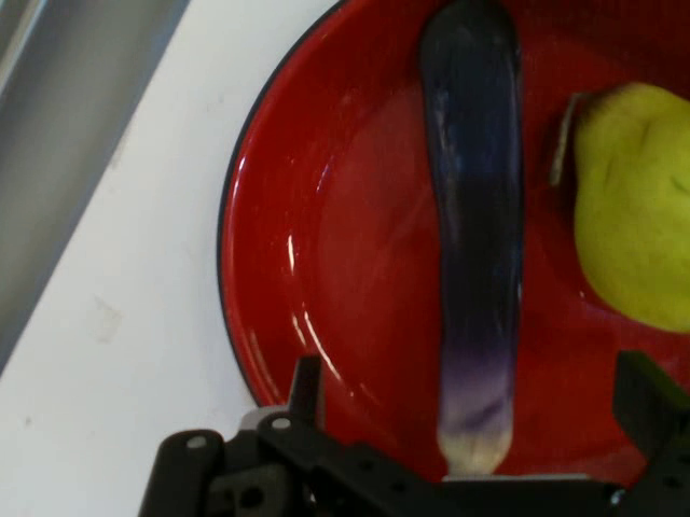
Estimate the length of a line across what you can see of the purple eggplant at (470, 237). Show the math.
Physical size ≈ 3.1 cm
Opposite edges: (440, 239), (522, 235)
Size in the image = √((522 - 440)² + (239 - 235)²) = 82 px
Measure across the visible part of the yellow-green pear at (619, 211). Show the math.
Physical size ≈ 8.3 cm
Opposite edges: (619, 87), (619, 311)
Size in the image = 311 - 87 = 224 px
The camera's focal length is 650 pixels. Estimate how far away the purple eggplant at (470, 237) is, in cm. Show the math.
Distance = focal length × physical size / size in the image = 650 × 3.1 / 82 = 24.6 cm
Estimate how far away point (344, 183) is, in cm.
30.1
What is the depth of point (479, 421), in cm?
24.8
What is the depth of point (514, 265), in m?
0.248
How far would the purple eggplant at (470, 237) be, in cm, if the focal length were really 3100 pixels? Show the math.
Distance = focal length × physical size / size in the image = 3100 × 3.1 / 82 = 117.2 cm
